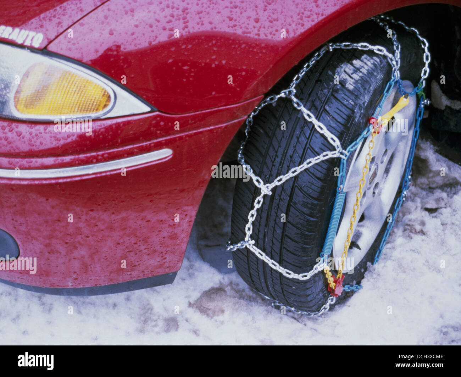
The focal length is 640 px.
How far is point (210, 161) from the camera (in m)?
1.059
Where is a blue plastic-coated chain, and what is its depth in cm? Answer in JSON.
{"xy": [342, 177], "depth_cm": 116.5}
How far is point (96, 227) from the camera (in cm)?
107.2
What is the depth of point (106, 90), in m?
0.990
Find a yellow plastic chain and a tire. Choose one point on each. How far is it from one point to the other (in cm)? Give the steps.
Yellow plastic chain: at (362, 183), depth ≈ 124.2 cm
Tire: at (321, 175), depth ≈ 112.3 cm
Offset across the image ≈ 9.7 cm
Depth offset = 124.2 - 112.3 = 11.9 cm
Total distance = √(offset across the image² + depth offset²) = √(9.7² + 11.9²) = 15.4 cm
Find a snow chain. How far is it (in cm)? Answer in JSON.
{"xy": [337, 153], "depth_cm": 111.3}
